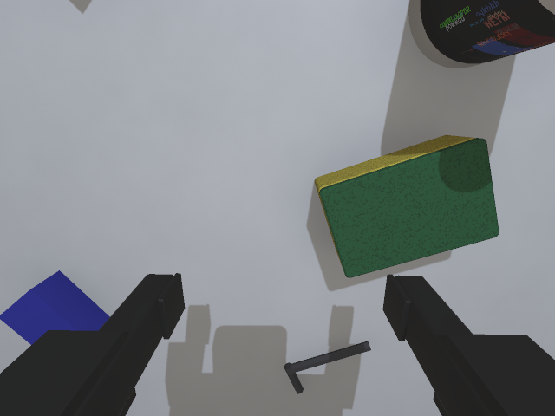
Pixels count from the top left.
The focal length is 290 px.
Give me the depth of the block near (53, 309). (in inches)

7.8 in

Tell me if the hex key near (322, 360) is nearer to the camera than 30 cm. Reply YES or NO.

YES

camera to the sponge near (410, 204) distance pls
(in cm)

15.5 cm

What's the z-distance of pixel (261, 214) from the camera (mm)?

199 mm

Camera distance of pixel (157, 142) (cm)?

18.7 cm

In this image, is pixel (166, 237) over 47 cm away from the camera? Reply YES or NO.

NO

